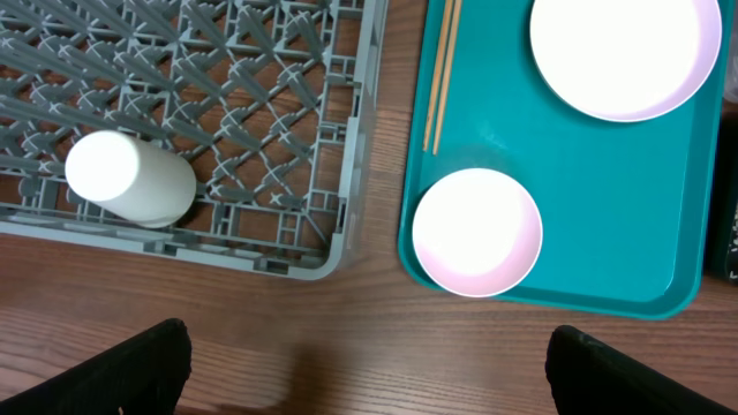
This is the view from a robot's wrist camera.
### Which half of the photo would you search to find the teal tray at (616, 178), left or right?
Right

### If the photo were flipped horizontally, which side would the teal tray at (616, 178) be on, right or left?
Left

